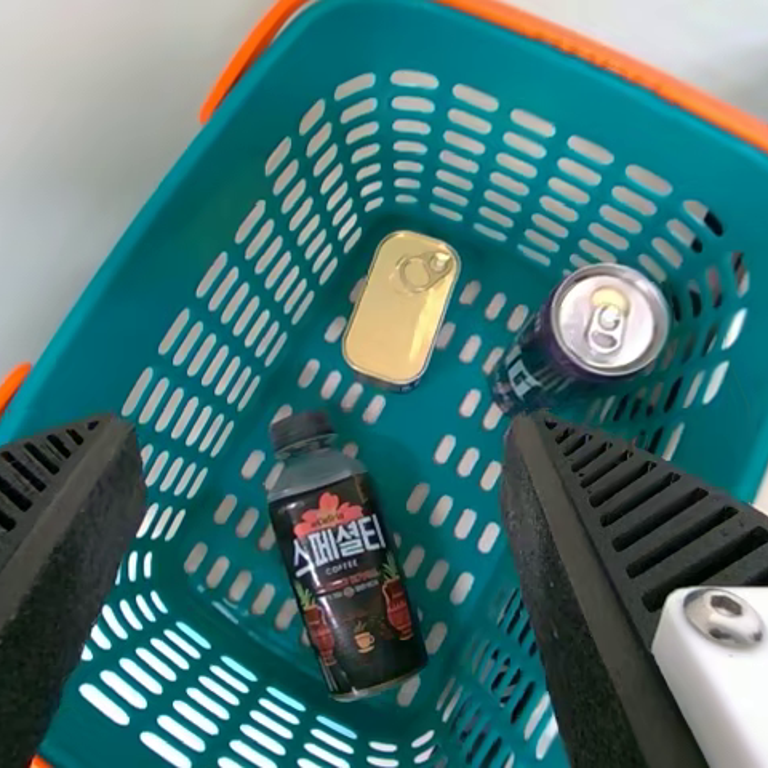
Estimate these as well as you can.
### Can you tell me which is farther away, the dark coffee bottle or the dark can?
The dark coffee bottle is the more distant one.

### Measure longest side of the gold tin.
I make the gold tin about 0.103 m.

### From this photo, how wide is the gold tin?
About 0.057 m across.

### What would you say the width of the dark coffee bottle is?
0.059 m or so.

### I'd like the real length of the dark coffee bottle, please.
It's about 0.161 m long.

